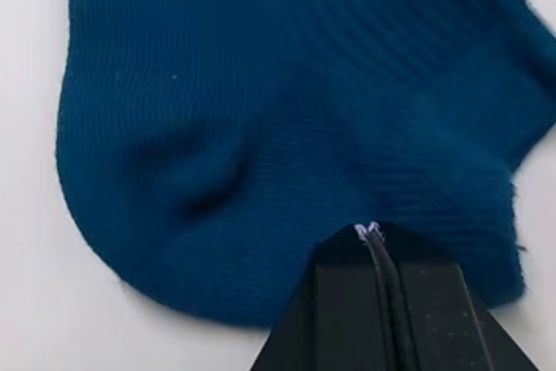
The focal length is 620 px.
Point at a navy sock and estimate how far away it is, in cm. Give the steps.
Pixel: (303, 64)
Edge pixels: (67, 70), (543, 27)
Size in the image = √((543 − 67)² + (70 − 27)²) = 478 px
True size ≈ 9.2 cm
Distance from the camera = focal length × true size ÷ size in the image = 620 × 9.2 ÷ 478 = 11.9 cm
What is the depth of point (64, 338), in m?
0.10
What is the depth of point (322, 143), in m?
0.11
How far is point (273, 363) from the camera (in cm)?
6.7
